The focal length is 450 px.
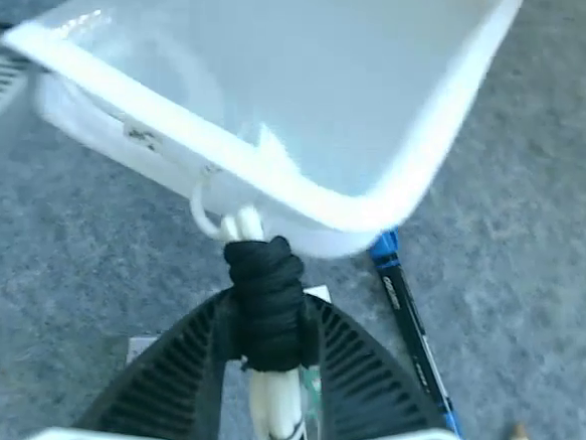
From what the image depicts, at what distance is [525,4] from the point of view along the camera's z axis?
24.8cm

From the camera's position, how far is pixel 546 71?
0.790 ft

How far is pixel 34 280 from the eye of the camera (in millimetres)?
207

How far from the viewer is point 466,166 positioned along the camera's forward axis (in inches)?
8.97

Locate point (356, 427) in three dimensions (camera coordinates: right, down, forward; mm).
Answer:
(11, 37, 80)

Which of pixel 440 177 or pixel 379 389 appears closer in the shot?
pixel 379 389

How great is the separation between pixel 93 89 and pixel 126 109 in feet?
0.034

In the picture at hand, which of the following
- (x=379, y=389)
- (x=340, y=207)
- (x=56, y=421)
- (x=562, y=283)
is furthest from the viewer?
(x=562, y=283)

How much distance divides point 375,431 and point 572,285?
185 millimetres

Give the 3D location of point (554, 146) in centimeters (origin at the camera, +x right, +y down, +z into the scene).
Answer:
(13.5, -3.8, 23.3)

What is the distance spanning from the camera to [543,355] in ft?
0.692

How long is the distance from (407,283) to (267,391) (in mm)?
114

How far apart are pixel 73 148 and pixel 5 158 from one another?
3.2 centimetres

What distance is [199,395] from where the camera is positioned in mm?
89

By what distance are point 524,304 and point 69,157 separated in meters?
0.227

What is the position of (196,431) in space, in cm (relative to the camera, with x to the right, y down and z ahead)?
(-1.7, 3.7, 8.1)

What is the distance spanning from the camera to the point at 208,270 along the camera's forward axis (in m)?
0.211

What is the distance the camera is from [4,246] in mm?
209

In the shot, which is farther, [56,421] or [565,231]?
[565,231]

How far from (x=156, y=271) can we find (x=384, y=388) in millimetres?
145

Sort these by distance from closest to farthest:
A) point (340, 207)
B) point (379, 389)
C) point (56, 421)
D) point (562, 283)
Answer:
point (379, 389)
point (340, 207)
point (56, 421)
point (562, 283)

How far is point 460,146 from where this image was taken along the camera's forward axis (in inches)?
9.04

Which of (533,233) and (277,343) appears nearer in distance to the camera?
(277,343)
